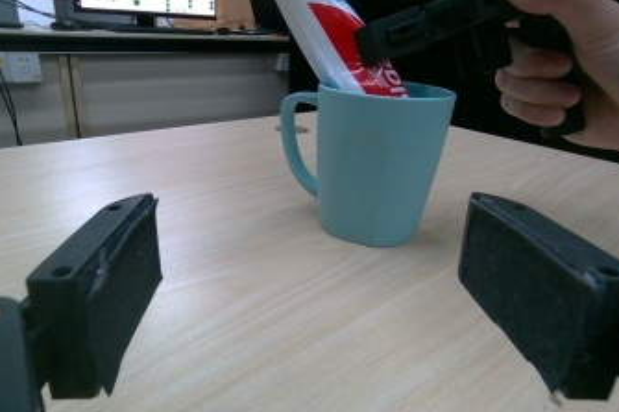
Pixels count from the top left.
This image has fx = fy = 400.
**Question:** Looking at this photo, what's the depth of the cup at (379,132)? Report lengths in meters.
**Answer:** The depth is 0.236 m.

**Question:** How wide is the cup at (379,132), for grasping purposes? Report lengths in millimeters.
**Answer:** Roughly 100 mm.

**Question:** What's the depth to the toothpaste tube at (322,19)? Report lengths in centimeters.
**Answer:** The depth is 25.1 cm.

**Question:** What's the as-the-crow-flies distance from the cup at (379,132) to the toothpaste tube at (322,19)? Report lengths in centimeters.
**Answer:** About 8.1 cm, straight-line.

